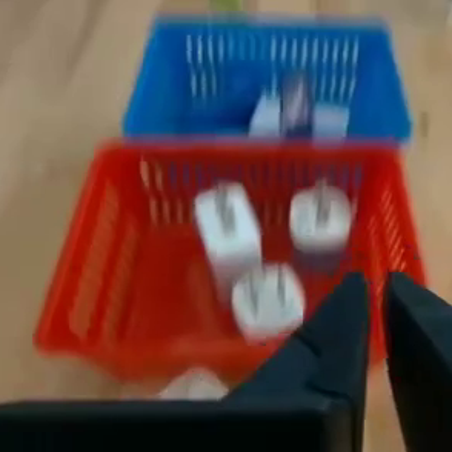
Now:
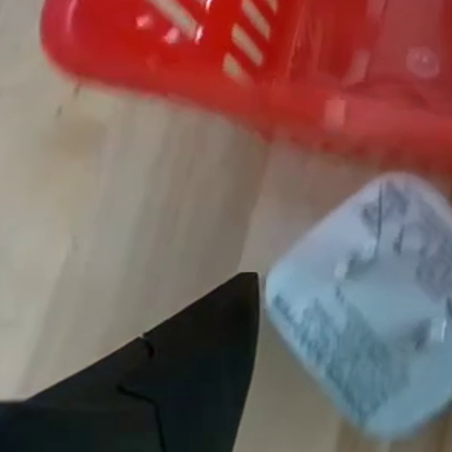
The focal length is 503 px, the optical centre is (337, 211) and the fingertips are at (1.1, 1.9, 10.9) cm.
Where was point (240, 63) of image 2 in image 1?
[107, 338]
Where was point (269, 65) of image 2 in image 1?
[121, 337]
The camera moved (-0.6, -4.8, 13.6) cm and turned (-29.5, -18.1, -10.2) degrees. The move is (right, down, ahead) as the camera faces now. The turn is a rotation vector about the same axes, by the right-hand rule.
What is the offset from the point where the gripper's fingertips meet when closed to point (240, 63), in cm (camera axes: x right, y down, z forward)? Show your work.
In image 1: (107, 338)
Lens distortion: too large to triangulate
Depth by eye ≈ 11.1 cm
Right of the camera = (x - centre x) × depth / focal length = (240 - 337) × 11.1 / 503 = -2.1 cm
Down from the camera = (y - centre y) × depth / focal length = (63 - 211) × 11.1 / 503 = -3.3 cm
From the fingertips = (right, down, depth) - fingertips = (-2.1, -3.3, 11.1) - (1.1, 1.9, 10.9) = (-3.2, -5.2, 0.2) cm
Between the fingers? no
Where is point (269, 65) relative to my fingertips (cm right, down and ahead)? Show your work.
In image 1: (121, 337)
Lens distortion: small, but the point shifts too little to triangulate reliably
Depth by eye ≈ 12.0 cm
Right of the camera = (x - centre x) × depth / focal length = (269 - 337) × 12.0 / 503 = -1.6 cm
Down from the camera = (y - centre y) × depth / focal length = (65 - 211) × 12.0 / 503 = -3.5 cm
From the fingertips = (right, down, depth) - fingertips = (-1.6, -3.5, 12.0) - (1.1, 1.9, 10.9) = (-2.7, -5.4, 1.1) cm
Between the fingers? no
